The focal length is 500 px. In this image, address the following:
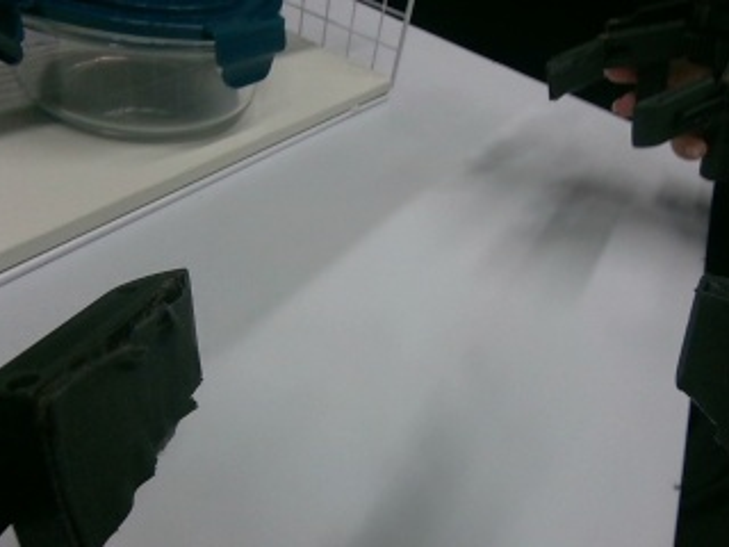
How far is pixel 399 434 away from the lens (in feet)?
0.62

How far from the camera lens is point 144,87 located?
250mm

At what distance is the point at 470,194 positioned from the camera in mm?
329

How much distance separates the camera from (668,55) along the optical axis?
28.6cm

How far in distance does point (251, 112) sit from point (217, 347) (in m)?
0.18

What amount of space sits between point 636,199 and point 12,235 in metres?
0.40

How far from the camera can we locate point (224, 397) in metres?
0.19

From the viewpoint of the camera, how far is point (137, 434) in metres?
0.07

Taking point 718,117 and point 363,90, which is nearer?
point 718,117

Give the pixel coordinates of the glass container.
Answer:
[137, 69]

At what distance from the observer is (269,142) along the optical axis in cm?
31.0

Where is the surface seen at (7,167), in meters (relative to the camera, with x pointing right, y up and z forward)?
(-0.162, 0.048, 0.233)

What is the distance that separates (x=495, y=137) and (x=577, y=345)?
216 mm

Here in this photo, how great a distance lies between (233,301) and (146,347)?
151mm

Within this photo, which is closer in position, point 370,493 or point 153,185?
point 370,493

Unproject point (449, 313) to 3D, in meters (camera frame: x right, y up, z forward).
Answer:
(0.042, -0.020, 0.243)

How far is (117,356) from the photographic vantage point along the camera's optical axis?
0.219 ft

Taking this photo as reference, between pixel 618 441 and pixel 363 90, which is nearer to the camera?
pixel 618 441
